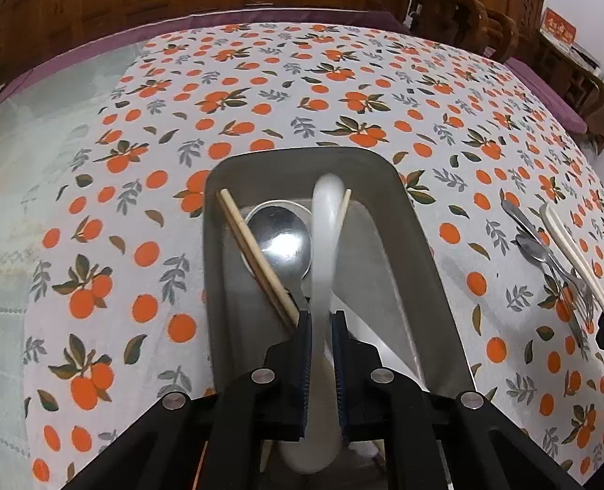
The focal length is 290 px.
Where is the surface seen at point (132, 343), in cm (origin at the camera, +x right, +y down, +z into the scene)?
(-11.6, 6.5, 16.4)

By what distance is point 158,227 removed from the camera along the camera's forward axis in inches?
8.19

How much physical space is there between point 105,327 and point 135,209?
3.94 inches

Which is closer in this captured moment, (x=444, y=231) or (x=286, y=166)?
(x=286, y=166)

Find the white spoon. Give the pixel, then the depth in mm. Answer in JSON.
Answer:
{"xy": [323, 257], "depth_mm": 142}

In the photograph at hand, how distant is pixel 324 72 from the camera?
1.117 feet

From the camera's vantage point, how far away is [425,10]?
2.268ft

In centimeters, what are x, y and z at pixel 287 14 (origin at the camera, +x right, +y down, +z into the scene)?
(-6.6, -80.0, 76.9)

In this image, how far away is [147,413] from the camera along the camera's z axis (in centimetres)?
6.1

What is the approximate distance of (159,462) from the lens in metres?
0.045

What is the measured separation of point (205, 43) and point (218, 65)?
0.112 metres

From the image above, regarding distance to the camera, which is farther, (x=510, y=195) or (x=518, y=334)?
(x=510, y=195)

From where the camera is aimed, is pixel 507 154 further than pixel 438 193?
Yes

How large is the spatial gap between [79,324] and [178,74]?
13.37 inches

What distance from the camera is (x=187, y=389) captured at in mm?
154

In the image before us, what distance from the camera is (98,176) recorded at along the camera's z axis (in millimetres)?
231

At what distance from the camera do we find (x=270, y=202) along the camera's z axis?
186mm

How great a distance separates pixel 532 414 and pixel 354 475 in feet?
0.506

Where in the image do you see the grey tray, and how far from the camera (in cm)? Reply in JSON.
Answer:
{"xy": [422, 257], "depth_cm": 15.9}
